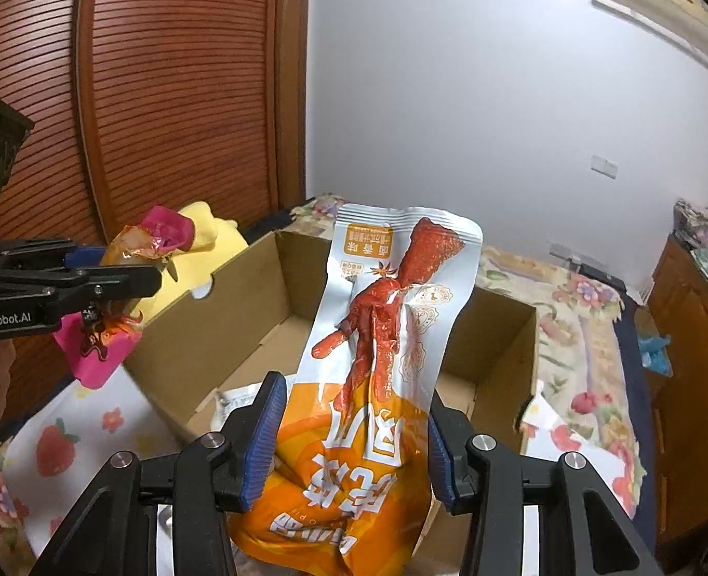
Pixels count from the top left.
Query: the camera and the orange-and-white chicken-foot snack pouch located at (x=382, y=368) less than 90 millimetres apart? True or false?
Result: False.
Query: How far off is point (x=617, y=236) from whoever took this picture in mm? No need to be exact.
Result: 1466 millimetres.
Query: Compared with point (x=279, y=442), is point (x=454, y=116) closer to the camera? True or false?
Result: False.
Query: How far is point (x=172, y=148) from where the picture was taken in mm? No need to be exact.
Result: 770 millimetres.
Query: Distance from the orange-and-white chicken-foot snack pouch located at (x=382, y=368) to point (x=454, y=116) in mm? No need to be exact.
Result: 1950 millimetres.
